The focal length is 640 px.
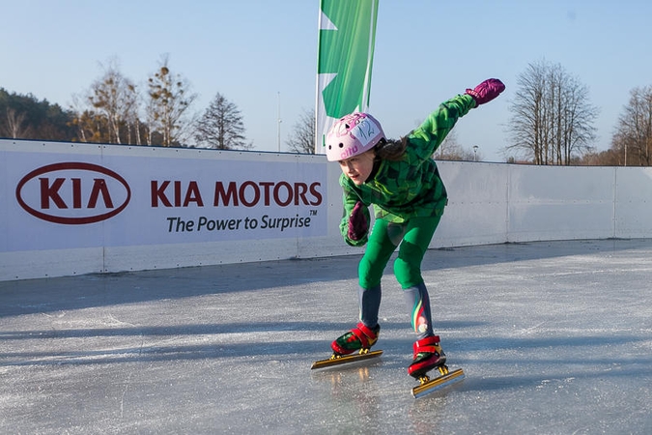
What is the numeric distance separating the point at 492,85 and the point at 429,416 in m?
1.90

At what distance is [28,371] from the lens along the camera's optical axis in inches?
153

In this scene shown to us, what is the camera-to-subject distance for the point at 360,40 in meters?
12.4

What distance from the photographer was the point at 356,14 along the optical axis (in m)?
12.4

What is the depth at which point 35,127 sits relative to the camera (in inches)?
2068

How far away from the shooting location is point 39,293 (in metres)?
7.07

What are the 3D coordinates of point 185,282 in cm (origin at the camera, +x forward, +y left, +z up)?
(790, 172, -80)

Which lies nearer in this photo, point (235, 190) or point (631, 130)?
point (235, 190)

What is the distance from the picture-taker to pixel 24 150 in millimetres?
8180

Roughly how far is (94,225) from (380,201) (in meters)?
6.01

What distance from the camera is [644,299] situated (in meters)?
6.46

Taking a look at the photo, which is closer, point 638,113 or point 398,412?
point 398,412

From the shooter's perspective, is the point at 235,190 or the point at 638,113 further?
the point at 638,113

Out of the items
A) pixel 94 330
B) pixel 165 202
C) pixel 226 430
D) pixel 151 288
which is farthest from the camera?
pixel 165 202

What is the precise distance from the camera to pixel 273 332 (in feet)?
16.4

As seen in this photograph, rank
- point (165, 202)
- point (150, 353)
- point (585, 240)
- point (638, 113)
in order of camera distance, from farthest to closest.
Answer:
point (638, 113) > point (585, 240) > point (165, 202) > point (150, 353)

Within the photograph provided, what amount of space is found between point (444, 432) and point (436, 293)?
13.8 ft

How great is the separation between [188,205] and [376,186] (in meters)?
6.44

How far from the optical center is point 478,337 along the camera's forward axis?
15.4ft

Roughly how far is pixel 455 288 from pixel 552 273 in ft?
7.05

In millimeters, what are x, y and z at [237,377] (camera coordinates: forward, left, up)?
(3717, 515, -926)

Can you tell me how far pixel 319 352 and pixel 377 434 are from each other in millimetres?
1591

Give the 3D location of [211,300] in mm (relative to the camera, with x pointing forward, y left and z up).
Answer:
(6613, 1185, -851)
